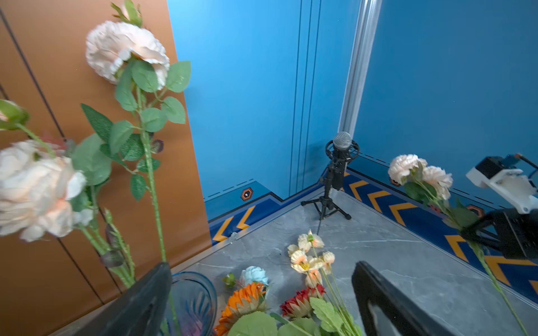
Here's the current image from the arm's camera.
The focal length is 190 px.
Prompt: How distant is the stem at (49, 149) from the gripper fingertips in centimetres?
Response: 24.8

Prompt: Please say distance from gripper finger tip until the vase. I need it in centimetres.
Response: 21.8

